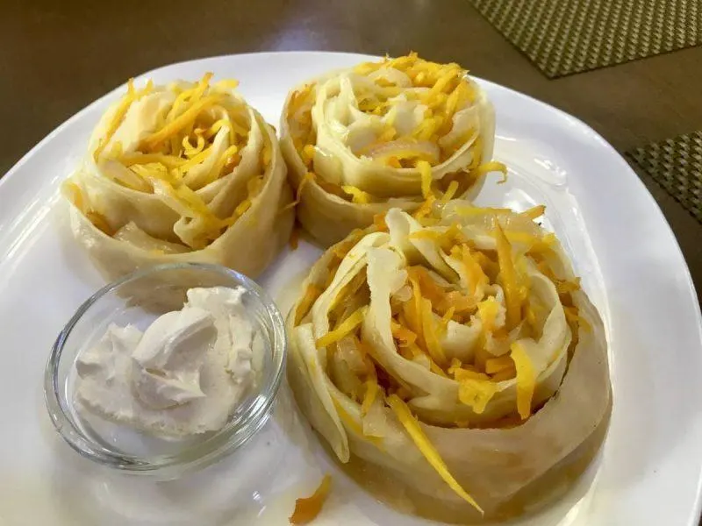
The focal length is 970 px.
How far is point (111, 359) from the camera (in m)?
0.260
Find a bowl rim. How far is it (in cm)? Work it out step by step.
Location: (214, 441)
Endpoints: (53, 423), (286, 351)
Size in pixels = √((286 − 53)² + (423 − 351)²) = 244 px
True size ≈ 6.6 cm
Distance from the camera = focal length × true size / size in pixels = 970 × 6.6 / 244 = 26.2 cm
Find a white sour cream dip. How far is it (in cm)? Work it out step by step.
Location: (174, 367)
Endpoints: (77, 406), (260, 334)
Size in pixels = √((260 − 77)² + (406 − 334)²) = 197 px
True size ≈ 5.2 cm
Distance from the camera = focal length × true size / size in pixels = 970 × 5.2 / 197 = 25.6 cm
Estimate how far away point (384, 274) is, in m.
0.268
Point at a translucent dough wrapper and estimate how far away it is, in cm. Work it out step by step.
Location: (182, 182)
Endpoints: (62, 189), (285, 175)
Size in pixels = √((285 − 62)² + (189 − 175)²) = 223 px
True size ≈ 7.0 cm
Distance from the camera = focal length × true size / size in pixels = 970 × 7.0 / 223 = 30.4 cm
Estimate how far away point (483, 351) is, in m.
0.260
